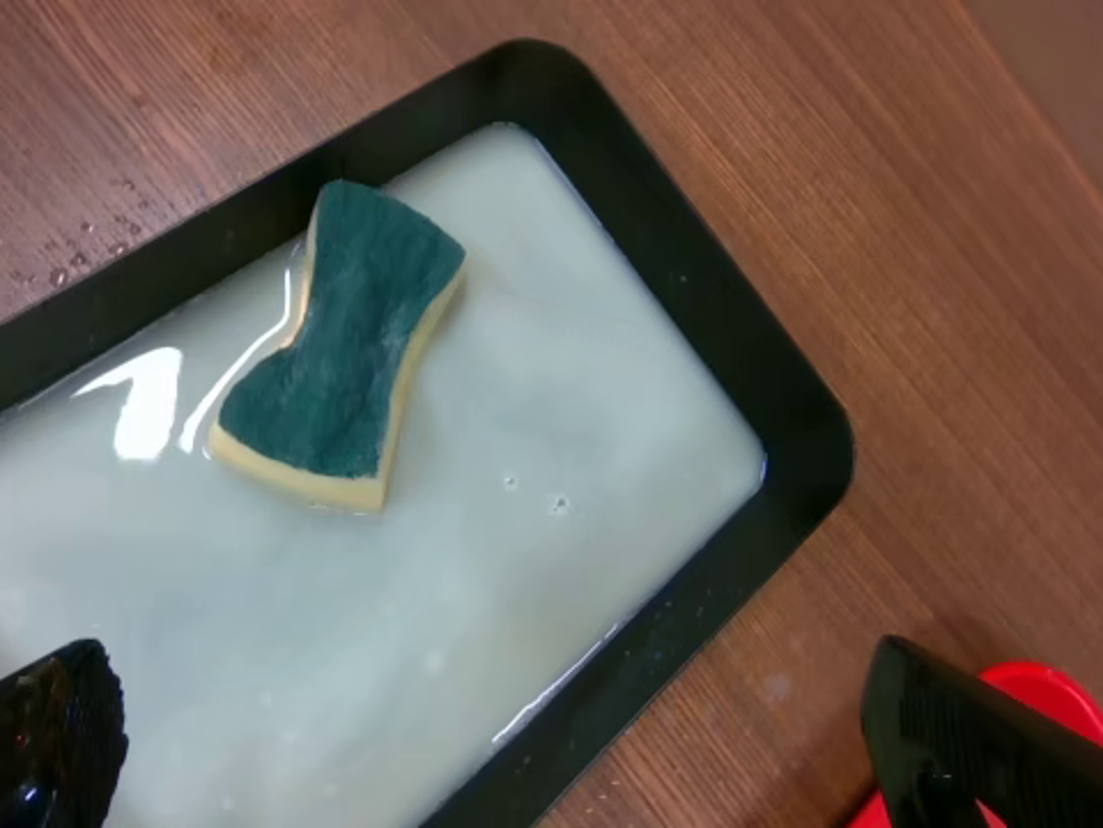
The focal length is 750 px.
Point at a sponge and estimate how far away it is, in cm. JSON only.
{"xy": [304, 428], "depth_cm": 21.1}
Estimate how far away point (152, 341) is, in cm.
22.9
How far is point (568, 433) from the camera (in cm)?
26.4
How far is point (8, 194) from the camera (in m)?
0.23
